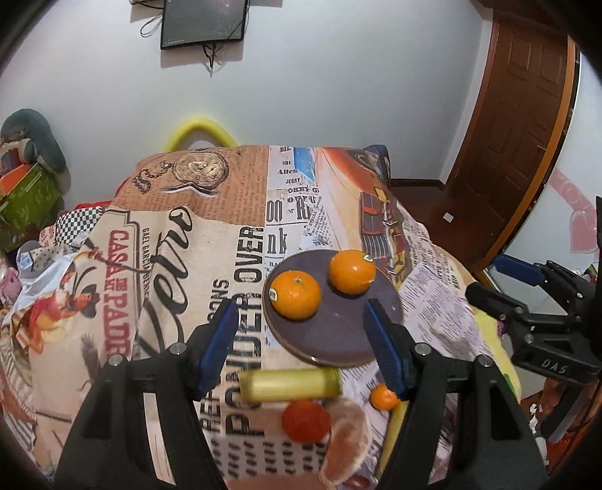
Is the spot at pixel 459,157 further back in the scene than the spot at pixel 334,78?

yes

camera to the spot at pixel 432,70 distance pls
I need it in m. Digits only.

1.118

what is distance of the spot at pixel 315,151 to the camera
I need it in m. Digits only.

0.561

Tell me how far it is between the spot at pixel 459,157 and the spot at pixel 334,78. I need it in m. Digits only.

1.410

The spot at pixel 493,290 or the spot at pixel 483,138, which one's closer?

spot at pixel 493,290

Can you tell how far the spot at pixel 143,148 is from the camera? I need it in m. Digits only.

0.968

